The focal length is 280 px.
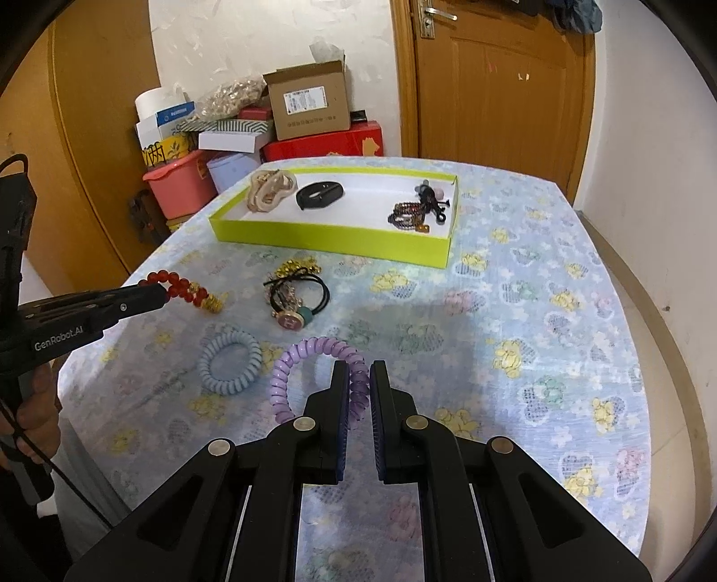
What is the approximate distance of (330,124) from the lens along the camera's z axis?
759 millimetres

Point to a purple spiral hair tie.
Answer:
(311, 349)

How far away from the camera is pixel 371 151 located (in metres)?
0.83

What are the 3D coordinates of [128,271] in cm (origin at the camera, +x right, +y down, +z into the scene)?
(-76.6, -9.6, 68.8)

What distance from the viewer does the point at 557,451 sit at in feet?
0.38

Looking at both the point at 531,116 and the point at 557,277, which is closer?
the point at 557,277

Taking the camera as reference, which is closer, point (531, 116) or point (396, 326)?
point (396, 326)

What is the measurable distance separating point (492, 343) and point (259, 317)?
0.593 ft

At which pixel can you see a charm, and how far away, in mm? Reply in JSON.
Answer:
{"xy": [295, 291], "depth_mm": 234}

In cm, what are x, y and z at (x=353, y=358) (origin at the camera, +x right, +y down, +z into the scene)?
(-0.1, 2.9, 13.5)

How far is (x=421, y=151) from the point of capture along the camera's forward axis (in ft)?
3.09

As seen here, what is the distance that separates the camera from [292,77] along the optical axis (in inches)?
24.47

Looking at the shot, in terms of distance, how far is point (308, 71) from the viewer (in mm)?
611

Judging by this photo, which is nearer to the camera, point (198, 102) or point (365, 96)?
point (198, 102)

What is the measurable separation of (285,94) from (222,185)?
363mm

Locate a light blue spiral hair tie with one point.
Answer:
(231, 363)

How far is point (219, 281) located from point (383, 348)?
0.594ft

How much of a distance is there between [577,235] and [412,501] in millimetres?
340

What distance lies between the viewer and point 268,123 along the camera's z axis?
715mm

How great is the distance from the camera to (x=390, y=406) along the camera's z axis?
0.08m
